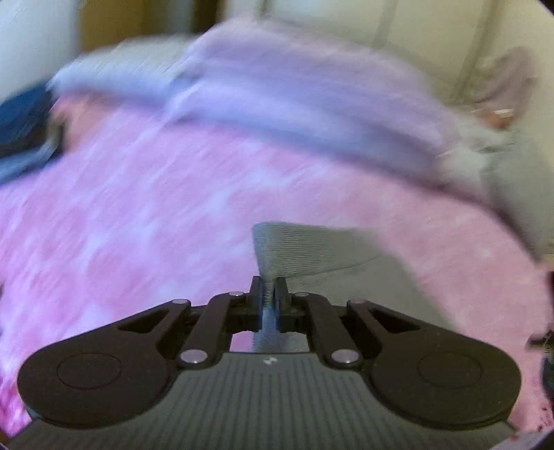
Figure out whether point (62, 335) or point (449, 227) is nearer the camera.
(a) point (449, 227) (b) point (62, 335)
b
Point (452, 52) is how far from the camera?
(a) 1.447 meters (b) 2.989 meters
a
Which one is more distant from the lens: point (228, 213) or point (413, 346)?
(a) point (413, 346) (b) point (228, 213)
b
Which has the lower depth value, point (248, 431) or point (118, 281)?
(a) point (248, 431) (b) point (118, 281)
a
